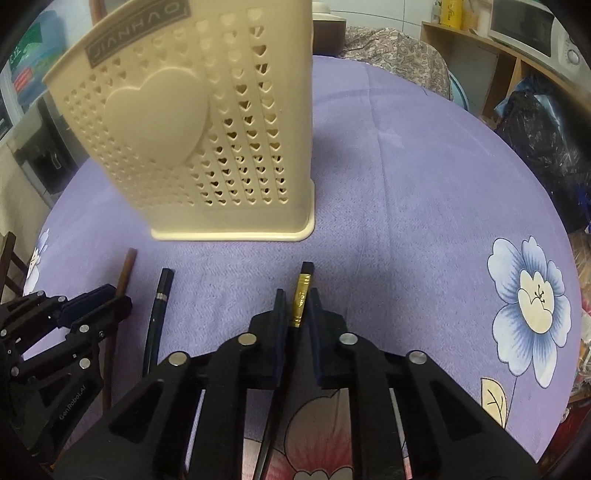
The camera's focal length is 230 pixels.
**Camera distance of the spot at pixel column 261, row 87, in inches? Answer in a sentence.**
The distance between the lens and the spot at pixel column 261, row 87 is 2.6 in.

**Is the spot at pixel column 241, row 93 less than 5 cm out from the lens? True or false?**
False.

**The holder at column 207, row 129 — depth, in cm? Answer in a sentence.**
Along the camera's viewing axis, the holder at column 207, row 129 is 8.1 cm out.

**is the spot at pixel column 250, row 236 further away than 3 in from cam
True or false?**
True.

